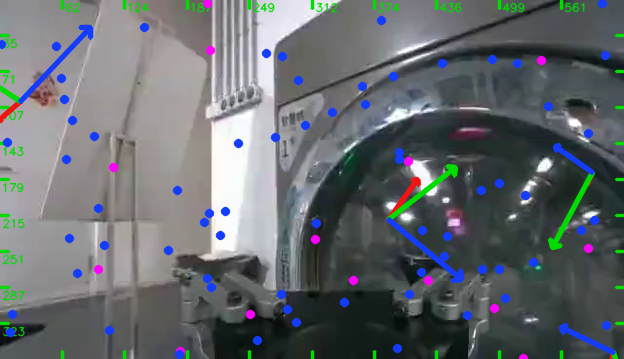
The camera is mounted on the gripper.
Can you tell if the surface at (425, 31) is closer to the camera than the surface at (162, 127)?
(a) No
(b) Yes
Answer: (b) Yes
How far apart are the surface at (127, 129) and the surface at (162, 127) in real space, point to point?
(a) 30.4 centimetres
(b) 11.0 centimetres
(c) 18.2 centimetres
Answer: (b) 11.0 centimetres
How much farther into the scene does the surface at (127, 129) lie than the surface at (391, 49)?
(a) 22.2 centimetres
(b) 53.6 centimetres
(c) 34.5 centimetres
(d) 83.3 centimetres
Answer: (b) 53.6 centimetres
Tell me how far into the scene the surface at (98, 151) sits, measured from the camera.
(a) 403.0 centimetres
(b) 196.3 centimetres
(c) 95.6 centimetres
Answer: (c) 95.6 centimetres
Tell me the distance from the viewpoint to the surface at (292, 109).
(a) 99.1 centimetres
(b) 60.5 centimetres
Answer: (b) 60.5 centimetres
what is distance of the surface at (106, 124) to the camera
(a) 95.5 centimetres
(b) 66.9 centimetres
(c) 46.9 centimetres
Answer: (a) 95.5 centimetres
